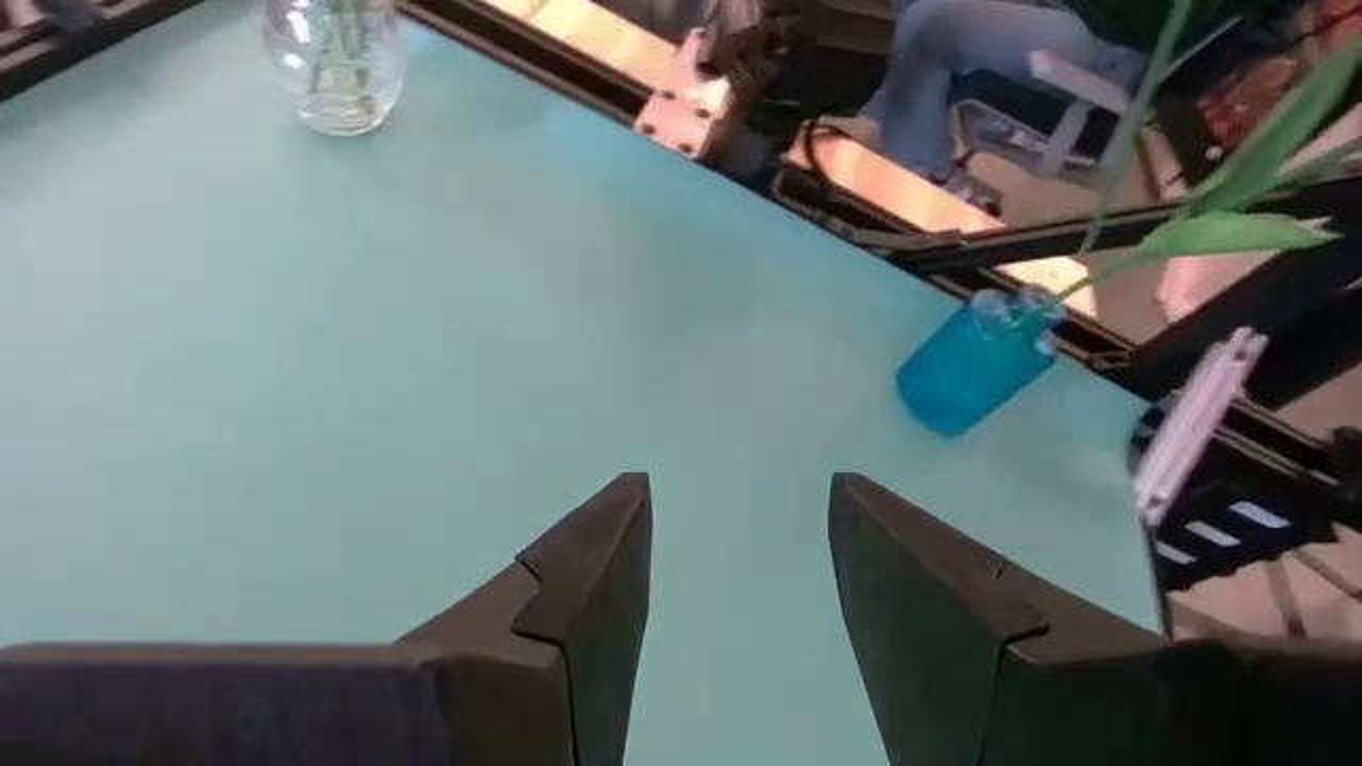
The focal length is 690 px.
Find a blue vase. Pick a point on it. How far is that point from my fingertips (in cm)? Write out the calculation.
Where the fingertips would meet: at (749, 509), depth ≈ 11.0 cm
Blue vase: at (986, 352), depth ≈ 42.5 cm
Ahead = object depth − fingertip depth = 42.5 − 11.0 = 31.5 cm
Right of the fingertips ≈ 17.6 cm
Down from the fingertips ≈ -4.2 cm
Distance = √(ahead² + right² + down²) = √(31.5² + 17.6² + (-4.2)²) = 36.3 cm
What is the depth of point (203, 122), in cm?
38.8
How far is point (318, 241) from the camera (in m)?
0.373
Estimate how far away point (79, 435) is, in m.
0.282
